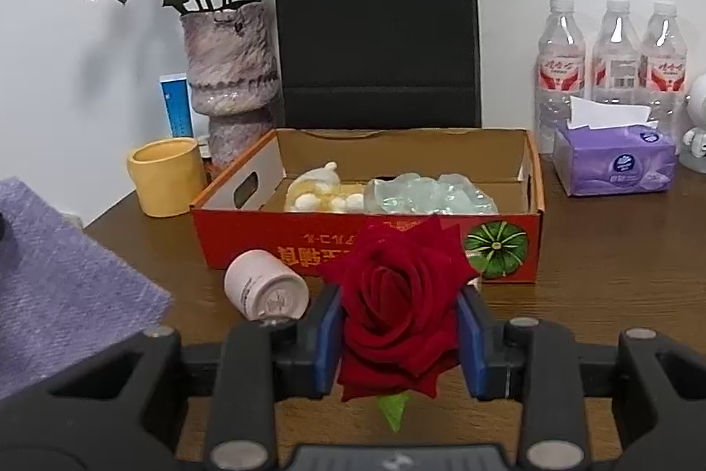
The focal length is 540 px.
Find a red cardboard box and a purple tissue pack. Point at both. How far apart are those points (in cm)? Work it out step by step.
Red cardboard box: pixel (240, 215), depth ~ 47.9 cm
Purple tissue pack: pixel (629, 159), depth ~ 59.2 cm
Gap across the image ~ 42.0 cm
Depth gap = 59.2 - 47.9 = 11.3 cm
Distance = sqrt(gap across the image**2 + depth gap**2) = sqrt(42.0**2 + 11.3**2) = 43.5 cm
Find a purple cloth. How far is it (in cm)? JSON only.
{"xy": [35, 303], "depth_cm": 18.2}
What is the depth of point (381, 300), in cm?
13.0
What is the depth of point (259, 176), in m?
0.638
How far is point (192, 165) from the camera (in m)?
0.646
